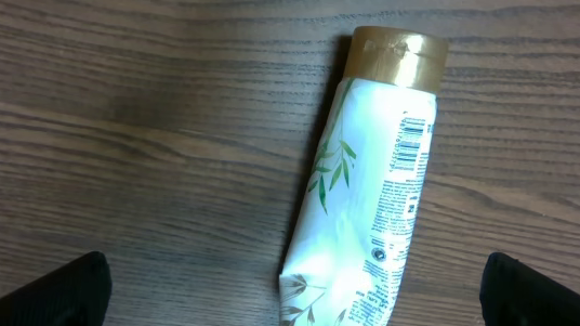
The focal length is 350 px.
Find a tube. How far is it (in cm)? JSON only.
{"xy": [340, 277], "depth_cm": 19.3}
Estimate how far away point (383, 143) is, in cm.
17.0
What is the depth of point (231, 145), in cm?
20.6
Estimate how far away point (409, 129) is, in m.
0.168
